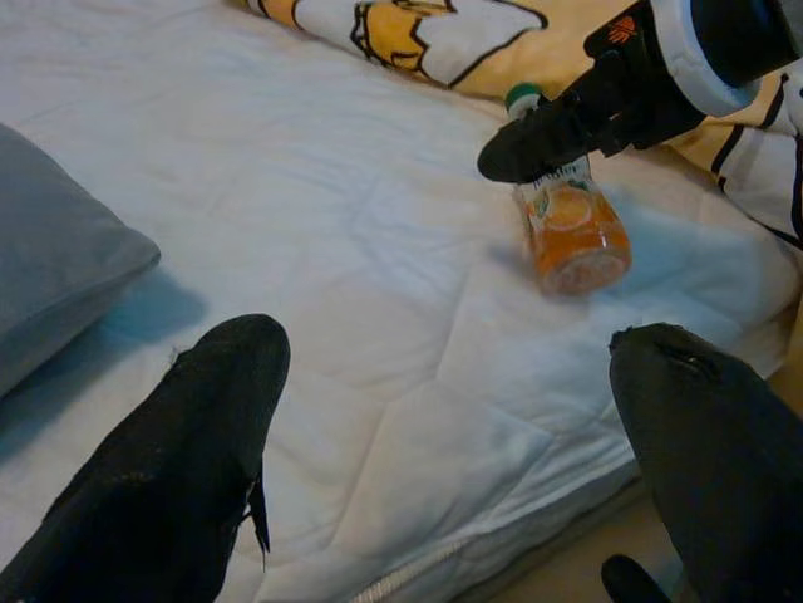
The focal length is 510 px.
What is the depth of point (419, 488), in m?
0.289
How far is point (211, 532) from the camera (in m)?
0.069
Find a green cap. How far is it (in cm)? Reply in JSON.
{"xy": [520, 91], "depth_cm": 38.6}
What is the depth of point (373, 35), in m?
0.462
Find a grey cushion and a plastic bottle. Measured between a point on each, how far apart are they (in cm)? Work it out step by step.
Grey cushion: pixel (70, 258), depth ≈ 26.0 cm
Plastic bottle: pixel (579, 238), depth ≈ 29.1 cm
Gap in the image plane ≈ 26.9 cm
Depth gap = 29.1 - 26.0 = 3.1 cm
Straight-line distance = √(gap in the image plane² + depth gap²) = √(26.9² + 3.1²) = 27.1 cm
